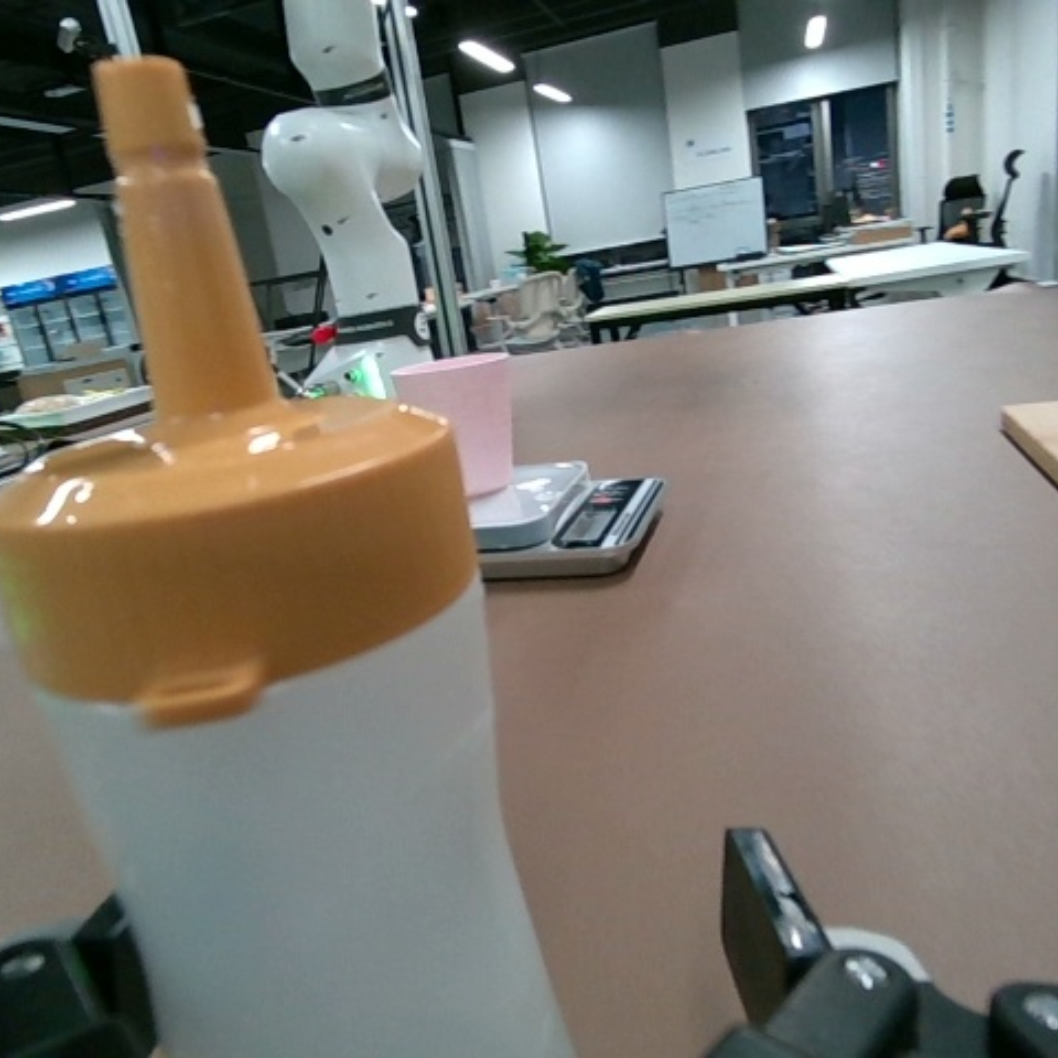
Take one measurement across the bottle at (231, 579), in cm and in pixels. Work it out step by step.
Real span: about 4.8 cm
Edge pixels: (7, 623), (470, 533)
Span in pixels = sqrt((470 - 7)^2 + (623 - 533)^2) = 472 px
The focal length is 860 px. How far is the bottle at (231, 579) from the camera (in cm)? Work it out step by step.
Depth = focal length * real span / span in pixels = 860 * 4.8 / 472 = 8.7 cm
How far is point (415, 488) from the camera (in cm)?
8.9
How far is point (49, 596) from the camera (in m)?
0.079
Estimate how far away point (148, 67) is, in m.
0.084
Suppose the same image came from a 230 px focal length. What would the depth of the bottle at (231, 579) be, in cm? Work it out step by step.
Depth = focal length * real span / span in pixels = 230 * 4.8 / 472 = 2.3 cm
